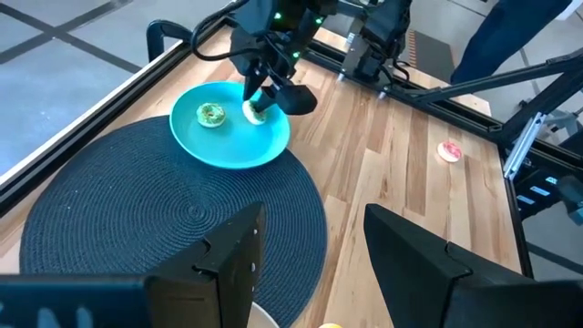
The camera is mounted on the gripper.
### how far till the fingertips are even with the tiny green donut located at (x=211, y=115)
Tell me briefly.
About 414 millimetres, forward only.

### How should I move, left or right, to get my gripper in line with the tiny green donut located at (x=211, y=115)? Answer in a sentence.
I'm going with left.

